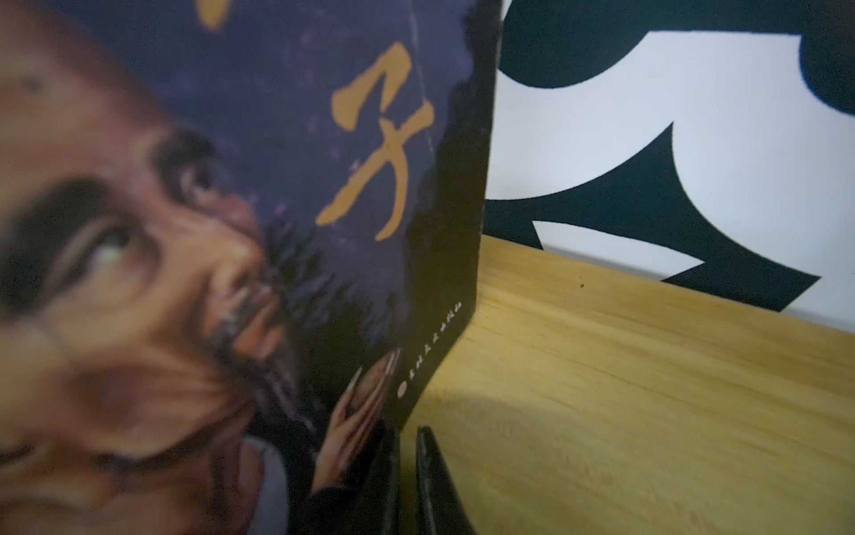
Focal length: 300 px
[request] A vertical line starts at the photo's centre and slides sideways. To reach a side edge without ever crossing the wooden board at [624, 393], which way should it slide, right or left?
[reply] left
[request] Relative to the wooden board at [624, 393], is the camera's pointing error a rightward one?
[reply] no
